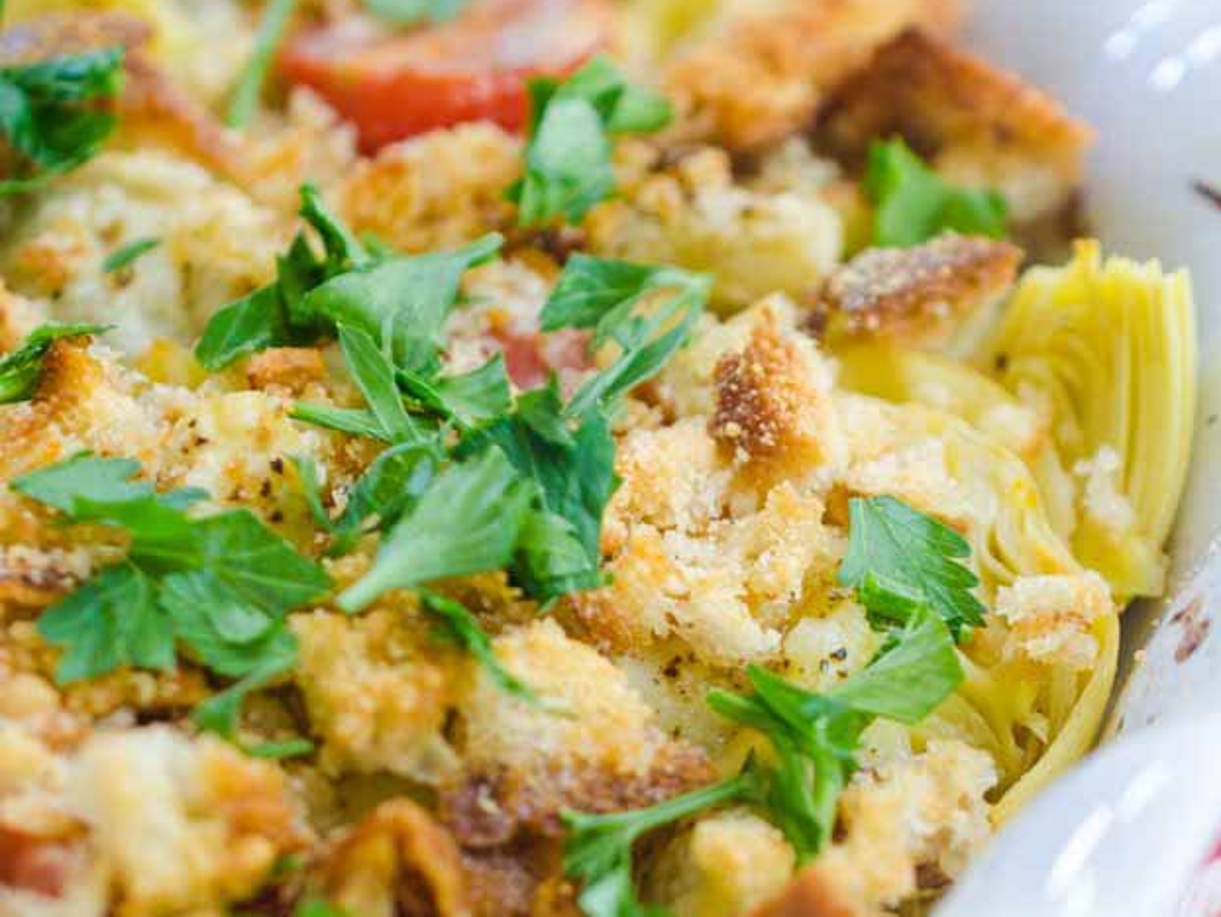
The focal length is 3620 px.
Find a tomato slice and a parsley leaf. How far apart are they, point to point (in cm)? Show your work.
Tomato slice: at (450, 59), depth ~ 44.3 cm
Parsley leaf: at (171, 578), depth ~ 35.9 cm
Offset in the image plane ~ 7.1 cm
Depth offset = 44.3 - 35.9 = 8.4 cm
Straight-line distance = sqrt(offset in the image plane**2 + depth offset**2) = sqrt(7.1**2 + 8.4**2) = 11.0 cm
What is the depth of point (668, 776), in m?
0.359
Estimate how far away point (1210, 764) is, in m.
0.333
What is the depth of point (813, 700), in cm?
36.2
